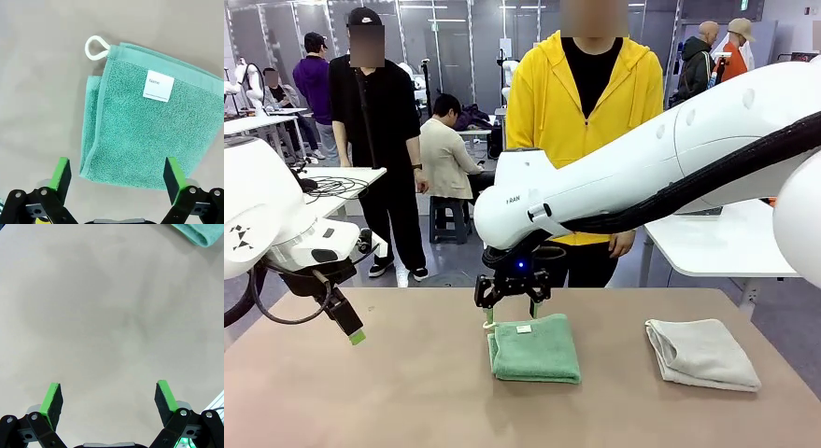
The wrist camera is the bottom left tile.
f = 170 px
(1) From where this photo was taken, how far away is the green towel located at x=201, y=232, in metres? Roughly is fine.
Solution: 0.22 m.
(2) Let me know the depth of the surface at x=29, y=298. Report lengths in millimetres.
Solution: 284 mm.
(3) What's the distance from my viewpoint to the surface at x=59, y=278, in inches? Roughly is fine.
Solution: 11 in.
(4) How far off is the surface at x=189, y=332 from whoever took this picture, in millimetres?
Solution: 282 mm.
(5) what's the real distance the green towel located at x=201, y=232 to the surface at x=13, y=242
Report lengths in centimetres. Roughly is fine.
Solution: 36 cm.
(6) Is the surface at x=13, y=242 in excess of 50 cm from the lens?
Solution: No.
